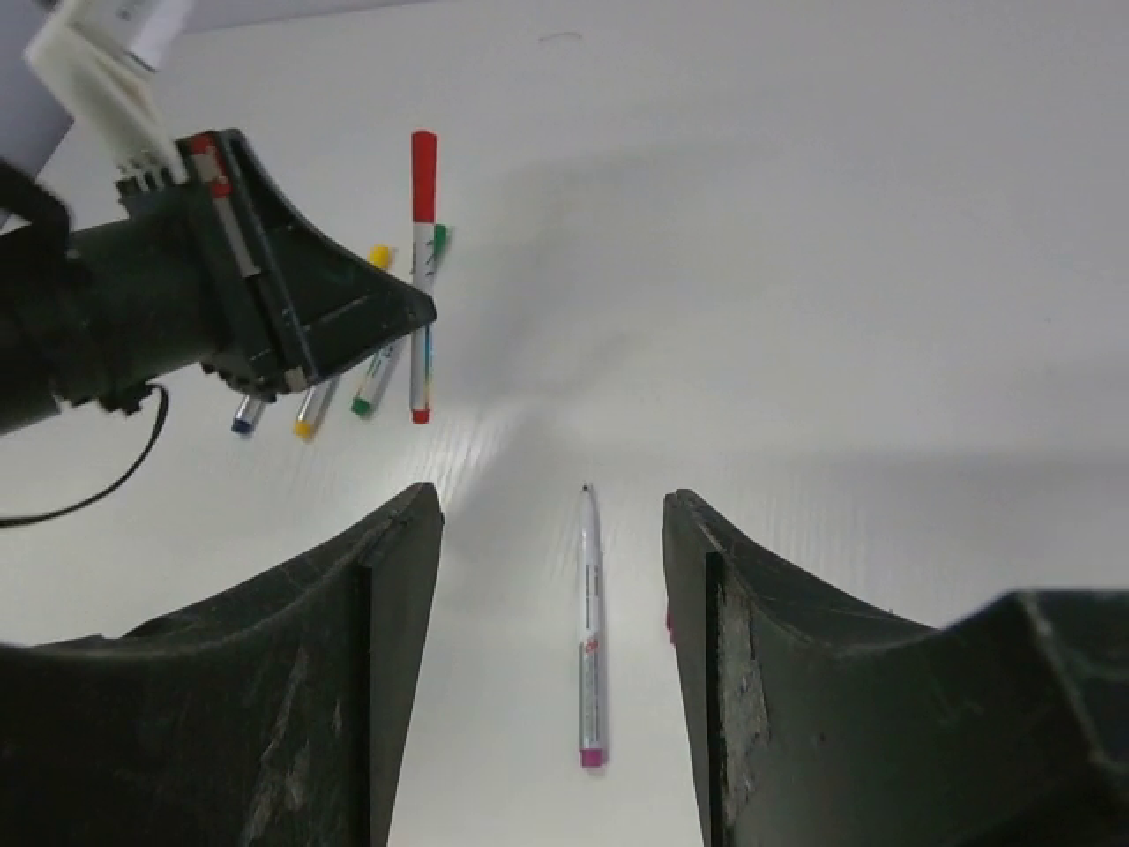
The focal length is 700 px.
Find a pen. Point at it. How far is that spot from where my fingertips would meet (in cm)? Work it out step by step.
Where the fingertips would meet: pixel (563, 497), depth ≈ 14.9 cm
Pen: pixel (590, 521), depth ≈ 35.4 cm
Forward = object depth - fingertip depth = 35.4 - 14.9 = 20.5 cm
Right of the fingertips ≈ 0.9 cm
Down from the fingertips ≈ 3.6 cm
Total distance = sqrt(forward^2 + right^2 + down^2) = sqrt(20.5^2 + 0.9^2 + 3.6^2) = 20.8 cm
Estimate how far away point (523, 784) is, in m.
0.31
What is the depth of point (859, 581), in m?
0.31
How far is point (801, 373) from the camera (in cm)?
36.1
